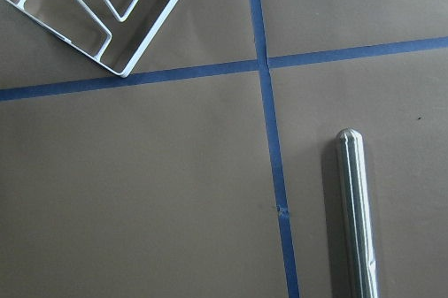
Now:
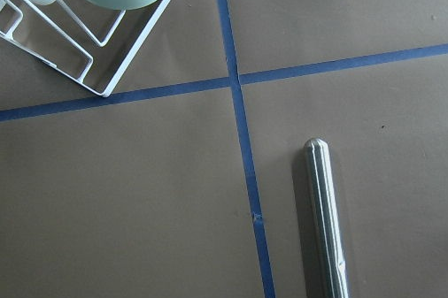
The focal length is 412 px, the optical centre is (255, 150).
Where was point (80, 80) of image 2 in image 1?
[97, 58]
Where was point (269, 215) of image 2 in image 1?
[296, 209]
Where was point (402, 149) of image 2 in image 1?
[438, 143]
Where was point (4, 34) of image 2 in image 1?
[15, 4]
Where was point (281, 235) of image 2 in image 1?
[307, 231]
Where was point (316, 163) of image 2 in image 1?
[349, 155]
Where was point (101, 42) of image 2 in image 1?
[121, 17]
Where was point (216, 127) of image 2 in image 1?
[242, 114]
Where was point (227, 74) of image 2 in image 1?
[255, 57]
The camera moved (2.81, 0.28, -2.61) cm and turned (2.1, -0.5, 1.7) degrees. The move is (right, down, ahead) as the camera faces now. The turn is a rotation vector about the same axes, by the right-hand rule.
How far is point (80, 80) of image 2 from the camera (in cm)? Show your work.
Same point in image 1: (97, 58)
Lens distortion: small
Corrected for the turn = (97, 58) rotated by (-2.1, 0.5, -1.7) degrees = (100, 79)
Disparity in x = 100 - 80 = 20 px
Pixels from centre = 100 - 255 = -155 px
Depth = (focal length · move right - pixels from centre · move ahead) / disparity = (412 · 2.81 - (-155) · (-2.61)) / 20 = (1157.72 - 404.55) / 20 = 753.17 / 20 = 37.7 cm
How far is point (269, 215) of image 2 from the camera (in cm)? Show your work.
Same point in image 1: (296, 209)
Lens distortion: small
Corrected for the turn = (296, 209) rotated by (-2.1, 0.5, -1.7) degrees = (302, 223)
Disparity in x = 302 - 269 = 33 px
Pixels from centre = 302 - 255 = 47 px
Depth = (focal length · move right - pixels from centre · move ahead) / disparity = (412 · 2.81 - 47 · (-2.61)) / 33 = (1157.72 - (-122.67)) / 33 = 1280.39 / 33 = 38.8 cm
